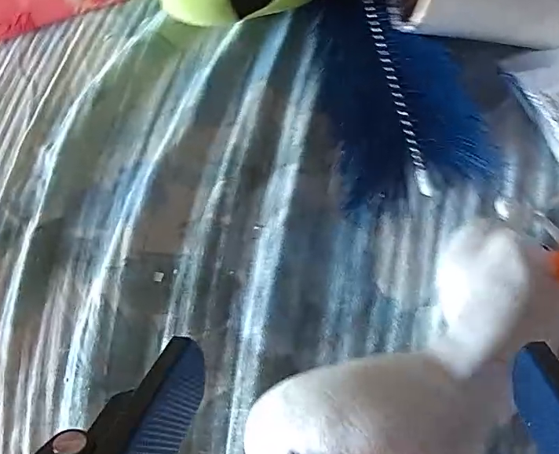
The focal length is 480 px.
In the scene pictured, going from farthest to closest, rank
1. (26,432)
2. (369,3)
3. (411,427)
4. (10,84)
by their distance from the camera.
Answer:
(10,84) > (369,3) > (26,432) > (411,427)

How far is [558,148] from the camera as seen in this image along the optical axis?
0.580 ft

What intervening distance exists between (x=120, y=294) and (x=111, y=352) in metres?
0.023

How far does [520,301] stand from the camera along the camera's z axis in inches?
5.01

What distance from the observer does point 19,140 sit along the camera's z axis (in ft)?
0.741

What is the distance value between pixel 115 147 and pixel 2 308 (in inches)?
3.59

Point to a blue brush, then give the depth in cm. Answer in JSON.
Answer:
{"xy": [396, 95], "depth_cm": 19.6}

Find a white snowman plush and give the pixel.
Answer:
(396, 425)

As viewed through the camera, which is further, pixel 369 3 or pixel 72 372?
pixel 369 3

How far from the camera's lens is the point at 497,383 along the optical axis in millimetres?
123

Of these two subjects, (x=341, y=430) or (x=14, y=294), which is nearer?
(x=341, y=430)

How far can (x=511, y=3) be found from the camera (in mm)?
164

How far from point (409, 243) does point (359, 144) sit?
0.154 ft

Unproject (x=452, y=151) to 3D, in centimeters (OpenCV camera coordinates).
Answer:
(7.0, -3.1, 18.5)

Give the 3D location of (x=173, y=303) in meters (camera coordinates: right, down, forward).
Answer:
(-0.042, 0.029, 0.183)

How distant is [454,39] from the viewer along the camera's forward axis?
20.1cm

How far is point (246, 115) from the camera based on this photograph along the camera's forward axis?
0.209 metres

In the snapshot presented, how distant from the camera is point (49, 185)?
212 mm

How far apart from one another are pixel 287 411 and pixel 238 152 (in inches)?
4.61
